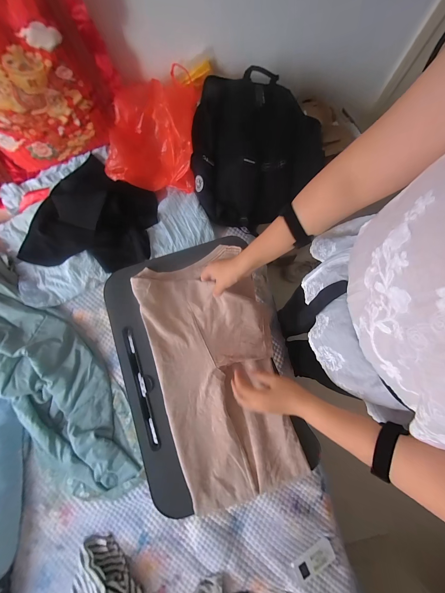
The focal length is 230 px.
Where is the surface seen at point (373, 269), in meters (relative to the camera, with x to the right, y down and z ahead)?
(0.165, -0.030, 0.248)

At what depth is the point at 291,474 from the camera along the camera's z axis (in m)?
0.530

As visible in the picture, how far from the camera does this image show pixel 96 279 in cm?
80.9

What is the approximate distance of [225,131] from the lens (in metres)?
0.764

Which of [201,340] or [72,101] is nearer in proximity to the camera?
[201,340]

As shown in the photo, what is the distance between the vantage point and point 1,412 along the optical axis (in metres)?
0.728

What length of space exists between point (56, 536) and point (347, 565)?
948mm

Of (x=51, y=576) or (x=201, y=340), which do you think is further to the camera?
(x=51, y=576)

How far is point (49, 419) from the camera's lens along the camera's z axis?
0.746 meters

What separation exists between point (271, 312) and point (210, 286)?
39.3 centimetres

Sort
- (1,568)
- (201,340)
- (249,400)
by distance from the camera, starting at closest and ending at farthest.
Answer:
(249,400), (201,340), (1,568)

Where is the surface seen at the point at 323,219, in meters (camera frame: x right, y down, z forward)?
(0.159, -0.121, 0.360)

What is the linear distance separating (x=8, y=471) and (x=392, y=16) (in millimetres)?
2118

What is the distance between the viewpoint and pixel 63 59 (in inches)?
24.04

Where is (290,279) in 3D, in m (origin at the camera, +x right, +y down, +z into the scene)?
(0.421, -0.105, 1.421)

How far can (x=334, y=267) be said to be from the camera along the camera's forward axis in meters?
0.397

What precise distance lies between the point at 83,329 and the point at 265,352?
0.659m

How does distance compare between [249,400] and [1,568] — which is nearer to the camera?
[249,400]

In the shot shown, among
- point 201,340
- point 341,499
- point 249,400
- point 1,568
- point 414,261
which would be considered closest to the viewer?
point 414,261

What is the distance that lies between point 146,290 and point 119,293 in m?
0.093

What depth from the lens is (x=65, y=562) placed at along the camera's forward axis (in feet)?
2.337

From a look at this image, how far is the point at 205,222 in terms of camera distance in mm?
831

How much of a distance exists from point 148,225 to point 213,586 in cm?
115.8
